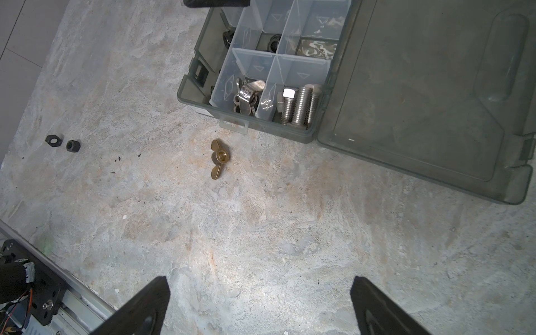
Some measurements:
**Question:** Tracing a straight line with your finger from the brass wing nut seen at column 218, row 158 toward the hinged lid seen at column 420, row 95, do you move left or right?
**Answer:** right

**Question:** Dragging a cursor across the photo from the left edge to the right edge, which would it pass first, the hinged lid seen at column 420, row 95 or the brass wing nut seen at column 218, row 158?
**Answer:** the brass wing nut

